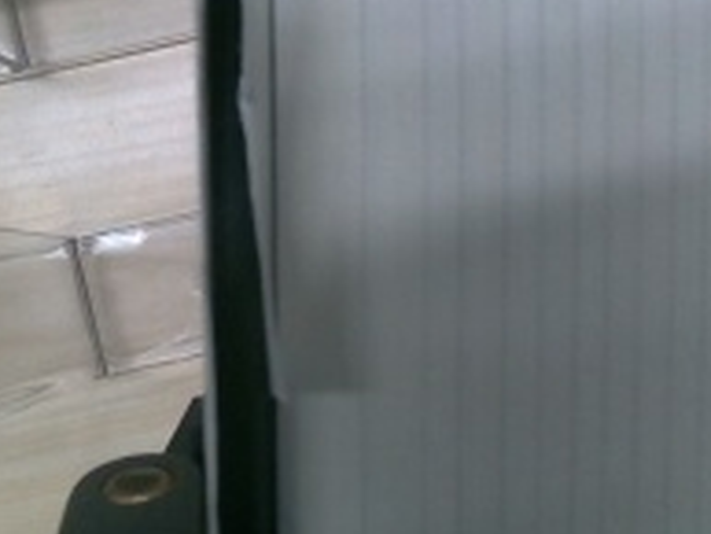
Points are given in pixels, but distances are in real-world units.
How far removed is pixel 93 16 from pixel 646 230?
0.783 ft

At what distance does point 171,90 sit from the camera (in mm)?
260

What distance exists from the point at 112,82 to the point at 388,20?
0.221m

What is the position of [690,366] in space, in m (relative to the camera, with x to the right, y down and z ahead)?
(0.025, 0.007, 0.059)

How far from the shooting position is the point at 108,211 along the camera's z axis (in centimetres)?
26.2

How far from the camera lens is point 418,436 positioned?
6.0 cm

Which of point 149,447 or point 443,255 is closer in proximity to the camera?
point 443,255

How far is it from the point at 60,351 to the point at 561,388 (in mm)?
234

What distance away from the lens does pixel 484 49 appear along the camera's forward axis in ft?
0.190

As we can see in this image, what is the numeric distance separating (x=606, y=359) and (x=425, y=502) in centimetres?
1.8

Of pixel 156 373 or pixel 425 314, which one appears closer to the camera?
pixel 425 314

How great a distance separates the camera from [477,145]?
0.058m

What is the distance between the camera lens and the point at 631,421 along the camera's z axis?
5.9 cm

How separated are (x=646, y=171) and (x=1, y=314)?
0.247 m

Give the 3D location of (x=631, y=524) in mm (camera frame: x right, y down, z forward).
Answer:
(21, 20, 60)

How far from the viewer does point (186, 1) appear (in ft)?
0.848

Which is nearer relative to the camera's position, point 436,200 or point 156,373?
point 436,200

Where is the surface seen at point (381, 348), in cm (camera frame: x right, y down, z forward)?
(0.2, 0.6, 6.0)

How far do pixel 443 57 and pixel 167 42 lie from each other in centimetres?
21.9

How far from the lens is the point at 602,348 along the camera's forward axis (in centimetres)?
5.9

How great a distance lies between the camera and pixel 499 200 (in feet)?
0.192
